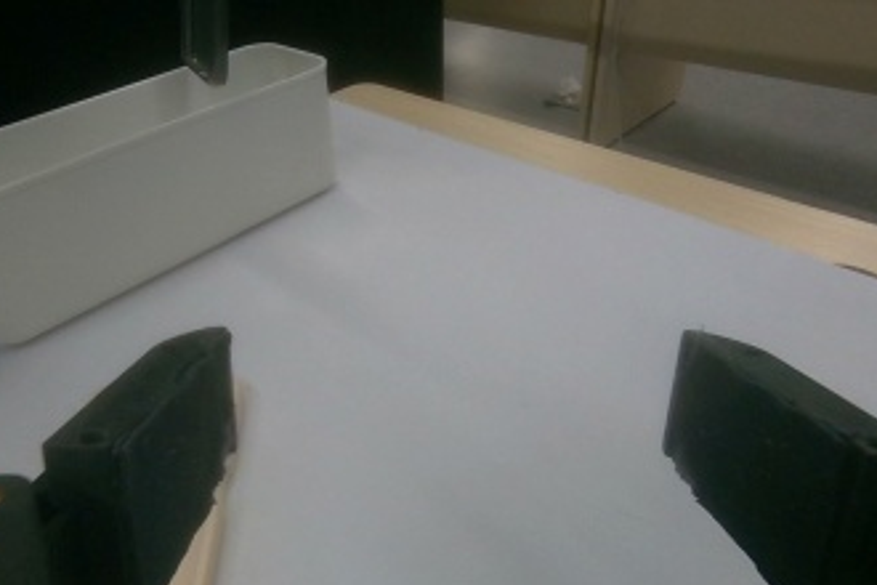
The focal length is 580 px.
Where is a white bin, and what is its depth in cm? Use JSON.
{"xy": [104, 200], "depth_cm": 33.5}
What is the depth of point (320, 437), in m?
0.277
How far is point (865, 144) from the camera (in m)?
1.760
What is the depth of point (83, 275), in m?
0.348
